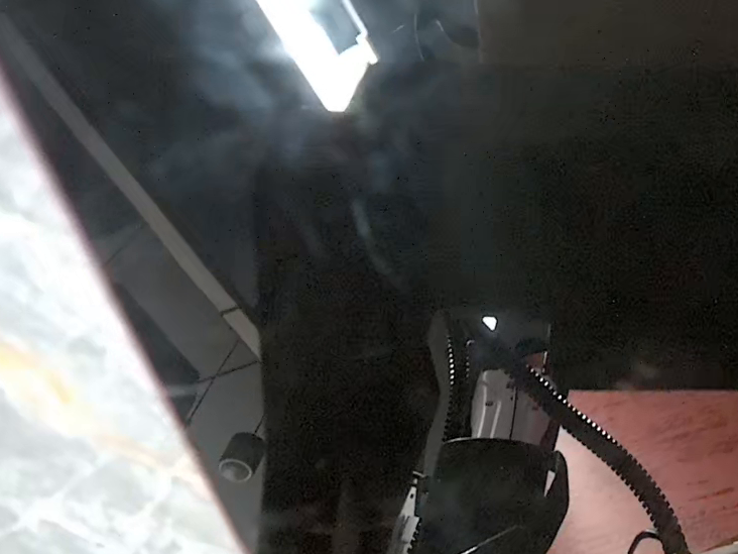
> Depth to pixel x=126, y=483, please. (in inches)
Around 3.7 in.
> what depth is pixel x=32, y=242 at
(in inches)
Around 3.0 in.
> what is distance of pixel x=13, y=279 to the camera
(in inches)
Around 3.1 in.
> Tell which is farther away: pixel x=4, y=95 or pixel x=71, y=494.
Pixel x=71, y=494.
